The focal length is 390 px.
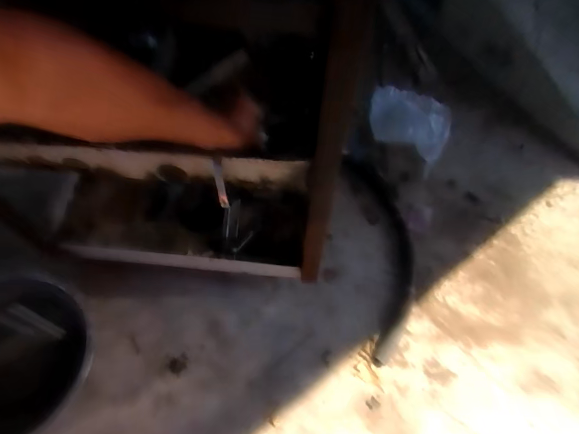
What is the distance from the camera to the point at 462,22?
144.1 centimetres

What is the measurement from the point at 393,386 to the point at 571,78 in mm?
1180

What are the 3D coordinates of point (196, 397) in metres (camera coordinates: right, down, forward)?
(-0.207, 0.403, 0.876)

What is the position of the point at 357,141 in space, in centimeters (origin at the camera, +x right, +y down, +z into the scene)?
(21.4, -23.7, 123.5)

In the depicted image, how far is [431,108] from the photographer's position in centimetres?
127.4

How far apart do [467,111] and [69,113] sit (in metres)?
1.365

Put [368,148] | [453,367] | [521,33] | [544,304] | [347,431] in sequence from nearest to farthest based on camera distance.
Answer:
[347,431] < [453,367] < [544,304] < [368,148] < [521,33]

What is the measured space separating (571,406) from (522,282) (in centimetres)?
30.2

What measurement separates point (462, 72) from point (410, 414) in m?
1.269

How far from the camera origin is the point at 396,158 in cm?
122.5

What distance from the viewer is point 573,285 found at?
1048 millimetres

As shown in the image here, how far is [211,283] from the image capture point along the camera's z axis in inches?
38.40

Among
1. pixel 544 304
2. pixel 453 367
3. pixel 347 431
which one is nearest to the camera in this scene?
pixel 347 431

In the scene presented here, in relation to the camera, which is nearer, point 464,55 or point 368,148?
point 368,148

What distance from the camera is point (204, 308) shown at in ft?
3.158

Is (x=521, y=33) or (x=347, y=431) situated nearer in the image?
(x=347, y=431)

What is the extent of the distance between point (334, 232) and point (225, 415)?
0.523m

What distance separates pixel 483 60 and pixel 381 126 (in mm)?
593

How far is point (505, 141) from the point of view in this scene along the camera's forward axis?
1.329 metres

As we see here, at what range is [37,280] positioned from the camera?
0.902 m

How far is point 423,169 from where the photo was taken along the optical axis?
47.86 inches

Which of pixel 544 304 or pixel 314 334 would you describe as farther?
pixel 544 304

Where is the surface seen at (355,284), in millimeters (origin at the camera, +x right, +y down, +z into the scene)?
(169, 174, 1004)
